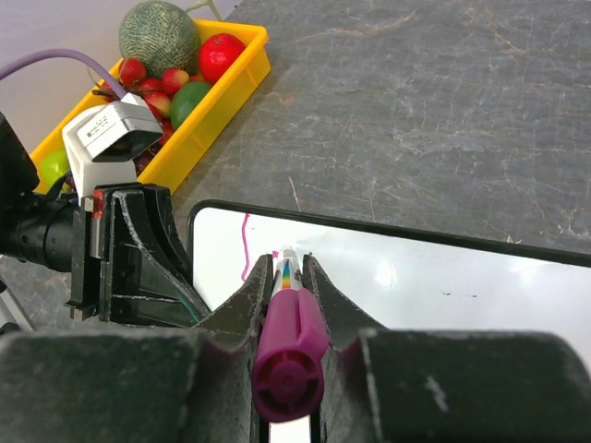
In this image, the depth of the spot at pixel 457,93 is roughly 0.419 m.
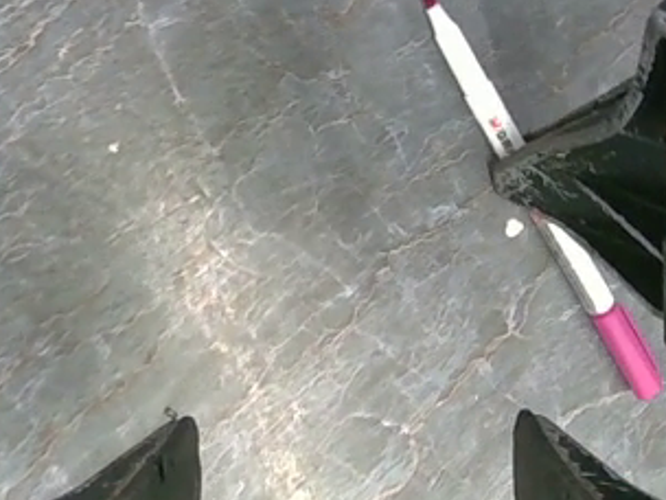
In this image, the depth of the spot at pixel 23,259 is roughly 0.233 m.
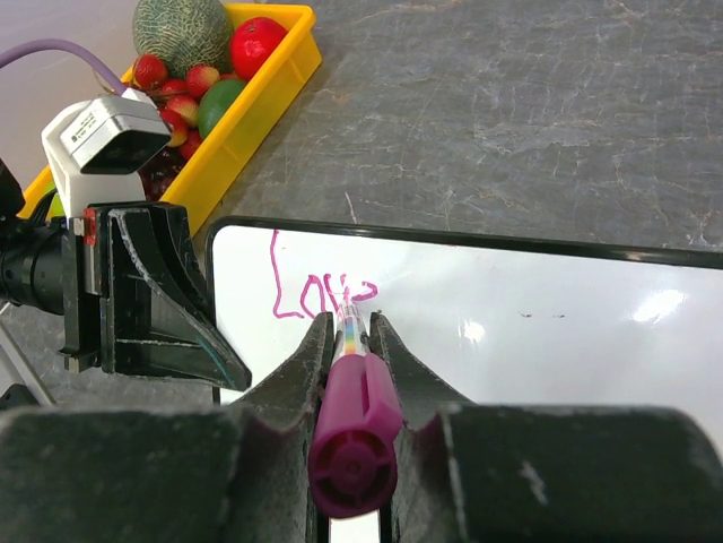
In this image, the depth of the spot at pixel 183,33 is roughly 0.499 m.
